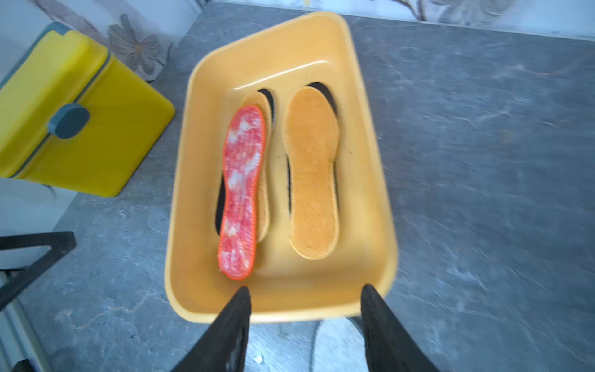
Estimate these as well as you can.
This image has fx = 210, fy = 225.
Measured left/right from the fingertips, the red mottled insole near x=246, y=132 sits 8 centimetres left.
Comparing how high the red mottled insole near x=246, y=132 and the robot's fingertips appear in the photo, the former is higher.
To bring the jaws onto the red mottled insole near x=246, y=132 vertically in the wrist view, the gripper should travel 1 centimetre up.
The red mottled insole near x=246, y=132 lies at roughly 31 centimetres from the camera.
